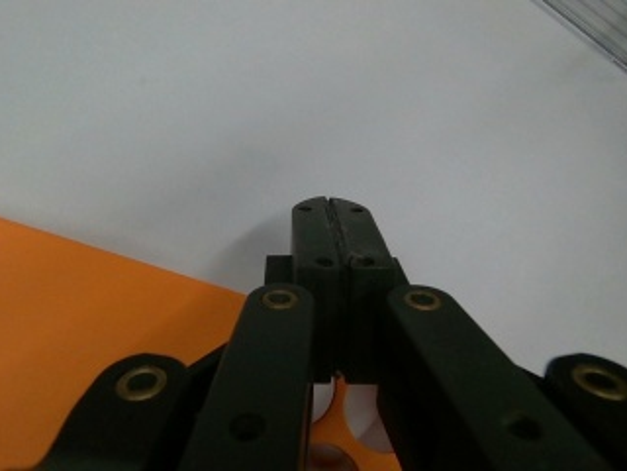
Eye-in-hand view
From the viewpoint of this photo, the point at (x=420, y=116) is 15cm away.
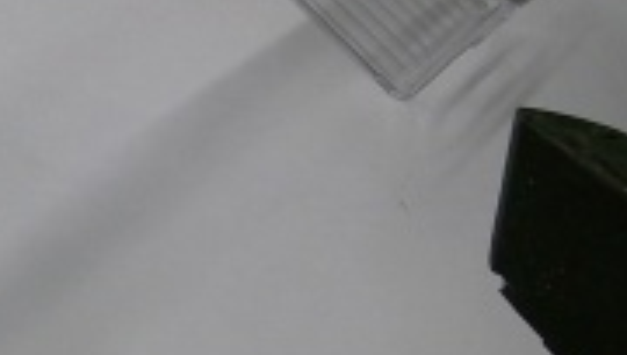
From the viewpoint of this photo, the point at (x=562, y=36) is 42cm away.
